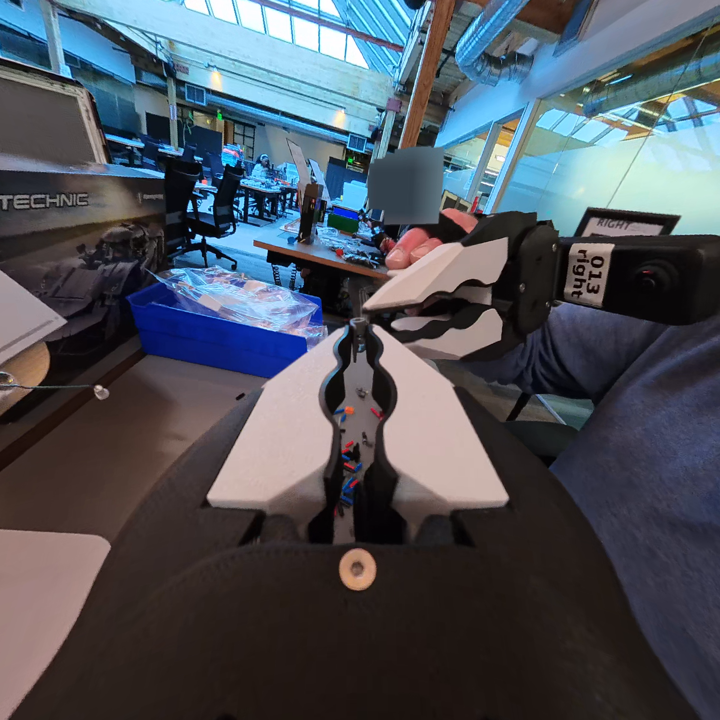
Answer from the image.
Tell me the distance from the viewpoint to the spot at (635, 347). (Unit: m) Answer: 0.345
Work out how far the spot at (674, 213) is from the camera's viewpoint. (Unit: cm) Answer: 185.2
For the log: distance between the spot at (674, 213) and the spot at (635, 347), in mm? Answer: 2381
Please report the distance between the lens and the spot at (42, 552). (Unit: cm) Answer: 25.2
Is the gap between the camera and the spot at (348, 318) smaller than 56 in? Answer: No.
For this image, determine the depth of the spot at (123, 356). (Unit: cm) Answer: 49.9
